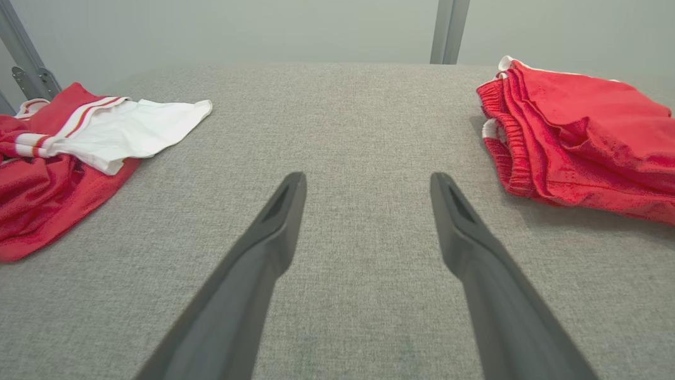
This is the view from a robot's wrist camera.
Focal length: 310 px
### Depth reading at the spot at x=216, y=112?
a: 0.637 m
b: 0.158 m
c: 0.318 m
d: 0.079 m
c

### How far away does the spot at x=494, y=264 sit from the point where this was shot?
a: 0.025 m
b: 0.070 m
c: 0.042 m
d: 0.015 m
b

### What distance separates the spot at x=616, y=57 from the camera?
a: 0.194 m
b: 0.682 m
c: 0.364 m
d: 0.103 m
b

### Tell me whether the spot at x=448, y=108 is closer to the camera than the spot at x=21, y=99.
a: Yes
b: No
a

